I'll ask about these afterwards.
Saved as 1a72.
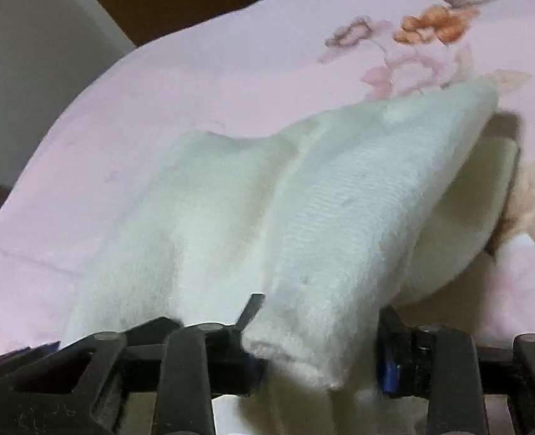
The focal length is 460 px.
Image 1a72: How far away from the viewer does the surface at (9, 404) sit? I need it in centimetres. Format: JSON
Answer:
{"result_cm": 6.2}
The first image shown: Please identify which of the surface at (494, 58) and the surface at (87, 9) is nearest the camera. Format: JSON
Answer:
{"result": "surface at (494, 58)"}
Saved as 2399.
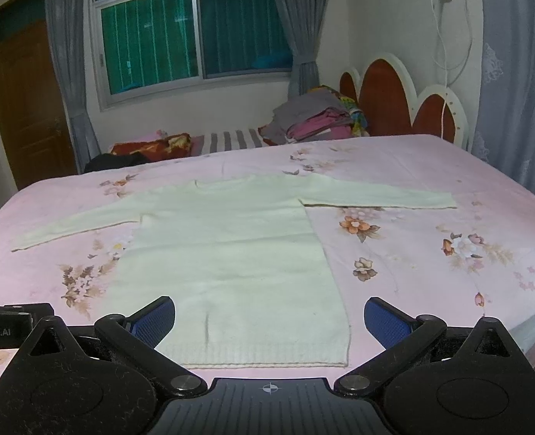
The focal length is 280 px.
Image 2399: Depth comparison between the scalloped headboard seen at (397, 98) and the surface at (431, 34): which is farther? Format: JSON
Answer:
{"result": "scalloped headboard seen at (397, 98)"}
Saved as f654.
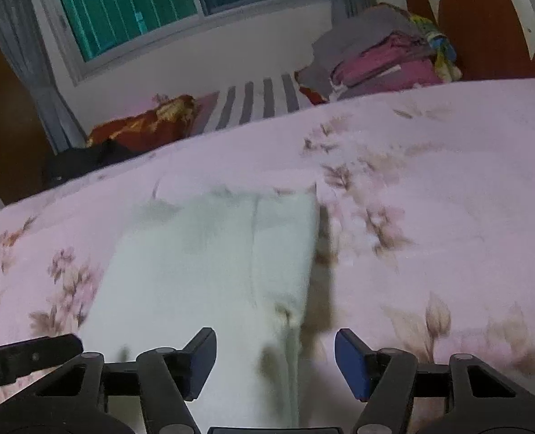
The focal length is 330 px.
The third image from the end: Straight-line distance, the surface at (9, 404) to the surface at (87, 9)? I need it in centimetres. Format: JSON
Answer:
{"result_cm": 245.0}
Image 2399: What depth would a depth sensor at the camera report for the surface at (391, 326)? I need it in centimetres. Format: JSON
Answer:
{"result_cm": 10.0}
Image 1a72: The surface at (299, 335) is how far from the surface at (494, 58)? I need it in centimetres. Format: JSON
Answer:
{"result_cm": 18.2}
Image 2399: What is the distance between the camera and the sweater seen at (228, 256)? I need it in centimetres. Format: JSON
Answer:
{"result_cm": 46.1}
